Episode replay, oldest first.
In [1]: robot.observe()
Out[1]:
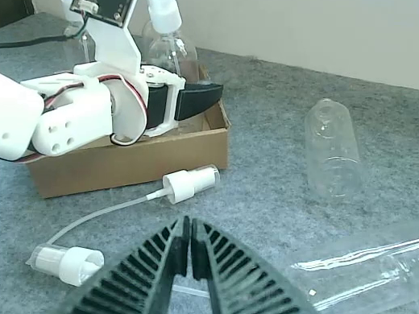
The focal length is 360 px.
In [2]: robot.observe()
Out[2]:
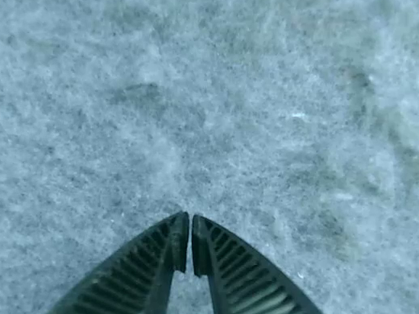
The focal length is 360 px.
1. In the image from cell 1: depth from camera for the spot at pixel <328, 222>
25.6 cm.
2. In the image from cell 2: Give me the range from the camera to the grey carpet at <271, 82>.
13.8 cm.
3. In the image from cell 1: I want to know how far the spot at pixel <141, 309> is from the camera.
8.5 cm.
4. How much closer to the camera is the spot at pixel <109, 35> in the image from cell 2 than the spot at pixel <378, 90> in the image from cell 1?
25.3 cm.
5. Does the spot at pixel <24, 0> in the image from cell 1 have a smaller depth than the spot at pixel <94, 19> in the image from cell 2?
No.
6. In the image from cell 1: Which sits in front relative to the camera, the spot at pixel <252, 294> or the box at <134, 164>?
The spot at pixel <252, 294>.
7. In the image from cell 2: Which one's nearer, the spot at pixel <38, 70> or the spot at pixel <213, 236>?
The spot at pixel <213, 236>.
